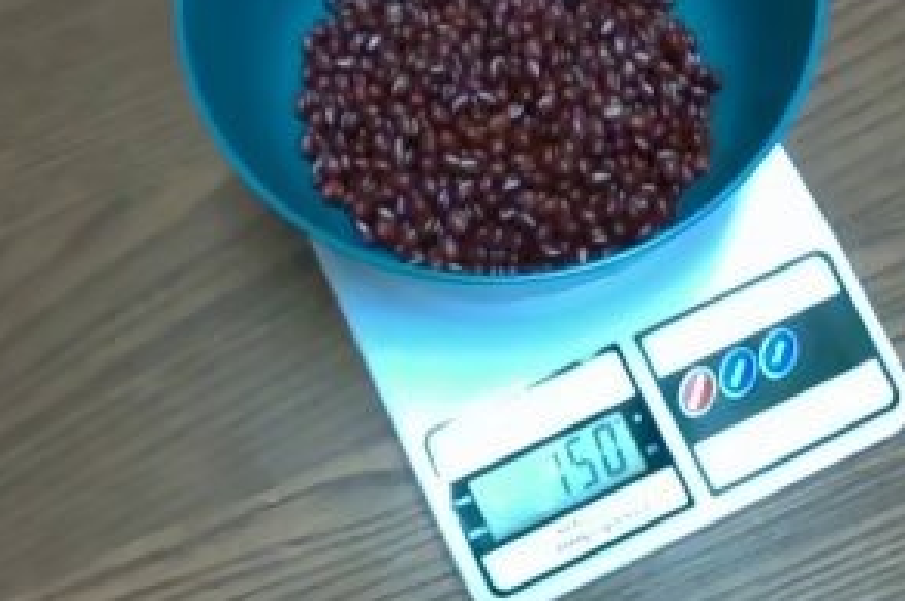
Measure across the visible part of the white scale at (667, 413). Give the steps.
Actual span ≈ 15.3 cm
Opposite edges: (401, 442), (835, 236)
Span in pixels = √((835 - 401)² + (442 - 236)²) = 480 px
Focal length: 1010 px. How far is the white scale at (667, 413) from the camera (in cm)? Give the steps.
Depth = focal length · actual span / span in pixels = 1010 · 15.3 / 480 = 32.2 cm
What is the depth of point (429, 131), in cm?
29.6
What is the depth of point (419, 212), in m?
0.29
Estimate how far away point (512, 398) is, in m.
0.32
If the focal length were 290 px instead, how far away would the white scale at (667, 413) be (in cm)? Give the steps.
Depth = focal length · actual span / span in pixels = 290 · 15.3 / 480 = 9.2 cm
